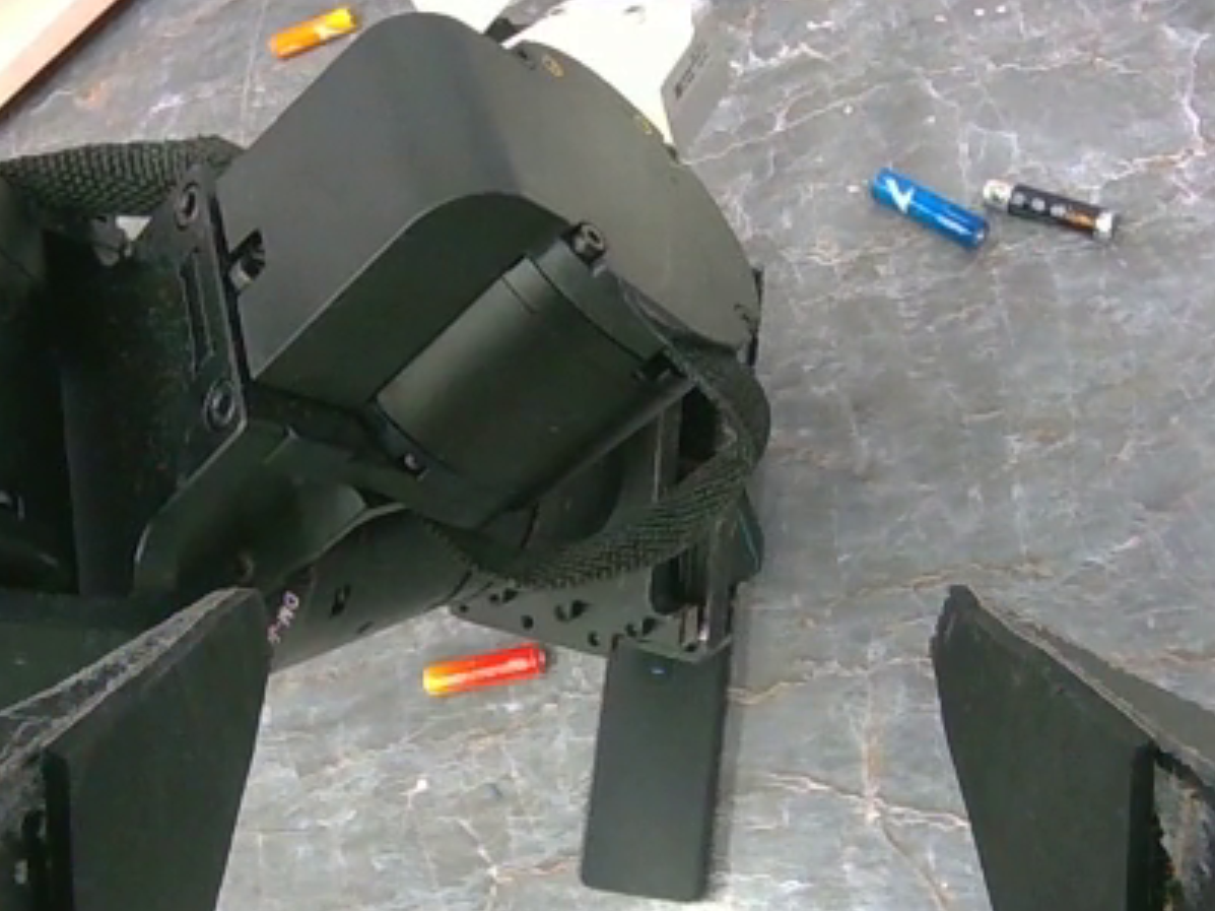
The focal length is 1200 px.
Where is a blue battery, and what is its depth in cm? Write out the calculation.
Location: (893, 190)
Edges: (873, 181), (985, 237)
Apparent span = sqrt((985 - 873)**2 + (237 - 181)**2) = 125 px
Real span ~ 4.2 cm
Distance = focal length * real span / apparent span = 1200 * 4.2 / 125 = 40.3 cm
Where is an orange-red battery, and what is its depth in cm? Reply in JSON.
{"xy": [452, 671], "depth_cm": 39.8}
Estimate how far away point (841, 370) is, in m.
0.39
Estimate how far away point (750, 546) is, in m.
0.36
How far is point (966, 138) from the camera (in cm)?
39.8
